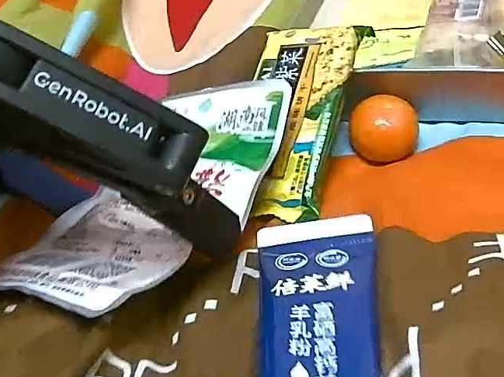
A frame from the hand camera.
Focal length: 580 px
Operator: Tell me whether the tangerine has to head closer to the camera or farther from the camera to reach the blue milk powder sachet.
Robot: Closer
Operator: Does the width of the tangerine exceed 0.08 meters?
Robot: No
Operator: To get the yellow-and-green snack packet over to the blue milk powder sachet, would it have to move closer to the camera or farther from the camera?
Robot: Closer
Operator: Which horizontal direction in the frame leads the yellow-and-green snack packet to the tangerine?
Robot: Right
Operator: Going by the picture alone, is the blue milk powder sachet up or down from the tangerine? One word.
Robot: Down
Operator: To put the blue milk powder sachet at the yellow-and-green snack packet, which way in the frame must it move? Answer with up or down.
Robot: Up
